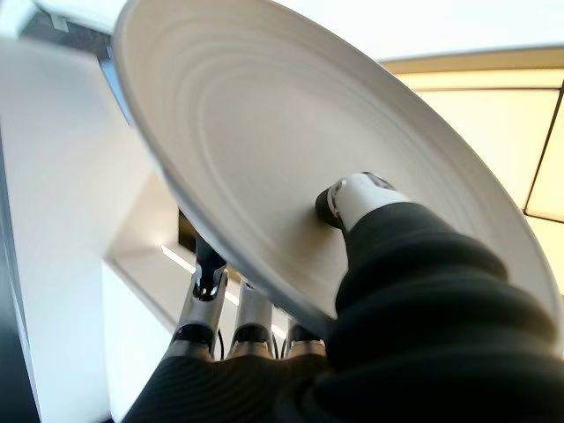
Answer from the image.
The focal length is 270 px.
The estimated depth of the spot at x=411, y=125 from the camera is 0.184 metres.
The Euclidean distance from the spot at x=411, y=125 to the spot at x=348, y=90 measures 0.049 metres.
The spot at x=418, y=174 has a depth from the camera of 0.172 metres.
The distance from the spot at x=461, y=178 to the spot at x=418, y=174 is 0.026 metres.
